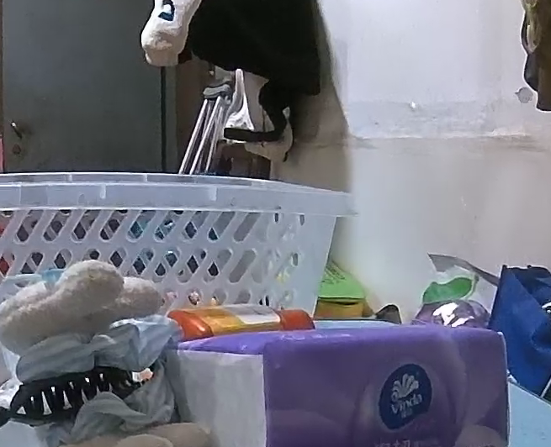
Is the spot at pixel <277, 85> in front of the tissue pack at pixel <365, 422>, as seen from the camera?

No.

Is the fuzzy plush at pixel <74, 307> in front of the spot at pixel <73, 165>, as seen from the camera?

Yes.

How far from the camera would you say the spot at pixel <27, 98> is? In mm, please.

2607 millimeters.

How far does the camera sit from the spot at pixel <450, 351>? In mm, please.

234 millimeters.

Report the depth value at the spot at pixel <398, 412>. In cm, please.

21.6 centimeters.

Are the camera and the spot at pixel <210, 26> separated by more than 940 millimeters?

Yes.

